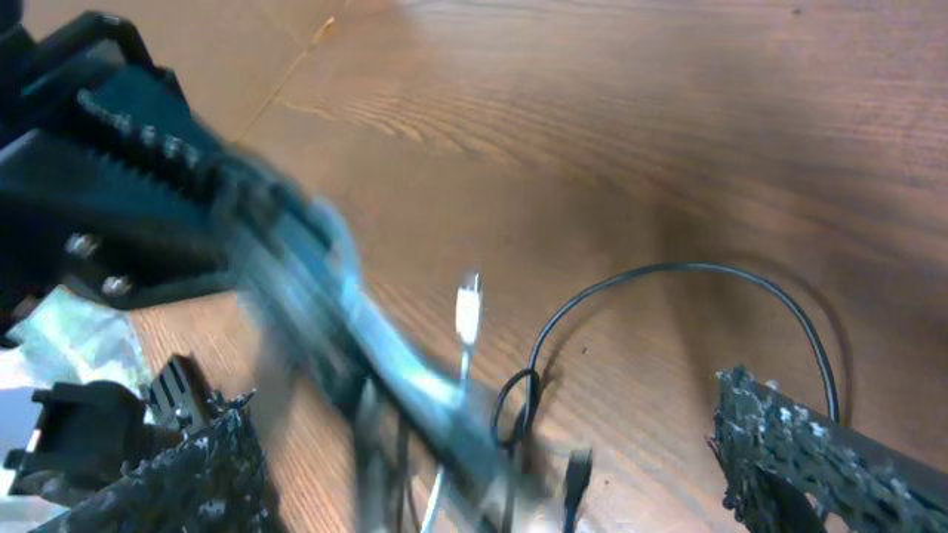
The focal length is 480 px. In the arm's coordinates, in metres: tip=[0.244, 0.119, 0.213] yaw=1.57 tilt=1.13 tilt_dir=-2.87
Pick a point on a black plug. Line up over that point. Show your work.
Black plug: pixel (581, 456)
Going straight down, the gripper lands: below the picture
Error right in the picture ≈ -0.047 m
Error up in the picture ≈ 0.053 m
Picture right, in the arm's axes = (cos(yaw), sin(yaw)) = (cos(1.57), sin(1.57)) = (0.001, 1.000)
Picture up, in the arm's axes = (-sin(yaw), cos(yaw)) = (-1.000, 0.001)
Move = error right × picture right + error up × picture up = -0.047 × (0.001, 1.000) + 0.053 × (-1.000, 0.001) = (-0.053, -0.047) m
Target = tip + move = (0.244, 0.119) + (-0.053, -0.047) = (0.191, 0.072) m
Distance to move = √((-0.053)² + (-0.047)²) = 0.071 m
Lined up to begin with (within 0.02 m)? 0.071 ≥ 0.02, so no
